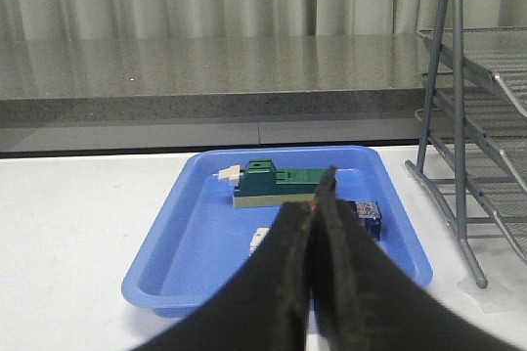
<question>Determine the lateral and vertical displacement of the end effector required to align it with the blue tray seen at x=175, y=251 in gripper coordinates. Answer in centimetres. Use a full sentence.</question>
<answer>The sideways and vertical offset from the gripper's axis to the blue tray seen at x=175, y=251 is 12.8 cm left and 21.0 cm down.</answer>
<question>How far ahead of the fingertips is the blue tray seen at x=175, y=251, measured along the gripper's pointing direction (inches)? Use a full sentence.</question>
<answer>Moving straight along its axis, the tool tip reaches the level of the blue tray seen at x=175, y=251 after 11.8 in.</answer>
